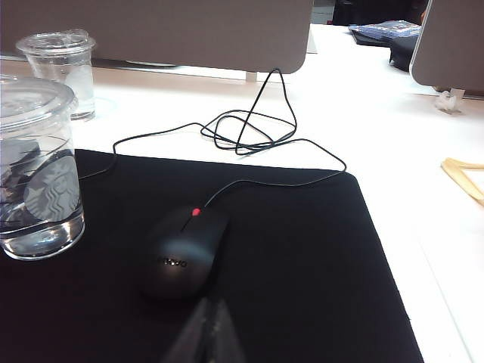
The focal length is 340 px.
the mouse seen at (177, 256) - width:
56 mm
the mouse seen at (177, 256) camera distance:
249 mm
